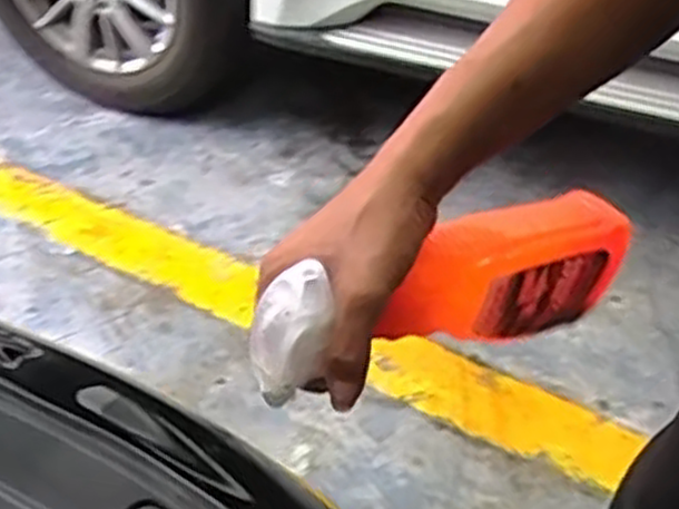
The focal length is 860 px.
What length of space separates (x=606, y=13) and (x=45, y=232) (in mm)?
1579

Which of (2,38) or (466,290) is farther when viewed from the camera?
(2,38)

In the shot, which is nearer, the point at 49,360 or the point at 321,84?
the point at 49,360

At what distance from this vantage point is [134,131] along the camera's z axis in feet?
6.901

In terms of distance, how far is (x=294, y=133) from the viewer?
2110mm

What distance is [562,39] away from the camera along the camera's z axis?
1.497ft

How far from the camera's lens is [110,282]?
5.688 feet

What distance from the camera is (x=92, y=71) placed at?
82.95 inches

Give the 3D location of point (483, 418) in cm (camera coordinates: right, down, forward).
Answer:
(25.3, 28.8, 151.7)

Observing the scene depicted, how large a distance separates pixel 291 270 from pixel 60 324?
4.325ft

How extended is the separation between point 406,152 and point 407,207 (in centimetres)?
3.0

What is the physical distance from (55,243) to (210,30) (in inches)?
22.97

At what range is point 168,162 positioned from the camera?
203.2 centimetres

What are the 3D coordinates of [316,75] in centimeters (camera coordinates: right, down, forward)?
(-5.5, -43.2, 207.0)

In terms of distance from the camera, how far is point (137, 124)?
6.968ft

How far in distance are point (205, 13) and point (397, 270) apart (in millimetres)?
1564

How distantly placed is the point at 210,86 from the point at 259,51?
0.143m

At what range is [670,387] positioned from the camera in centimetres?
155.7

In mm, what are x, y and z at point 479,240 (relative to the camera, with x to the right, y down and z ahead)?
(86, -9, 528)

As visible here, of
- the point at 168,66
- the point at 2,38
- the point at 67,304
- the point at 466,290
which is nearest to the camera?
the point at 466,290

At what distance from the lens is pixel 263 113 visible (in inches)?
83.37

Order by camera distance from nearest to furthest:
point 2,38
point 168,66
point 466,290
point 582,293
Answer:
point 466,290, point 582,293, point 168,66, point 2,38
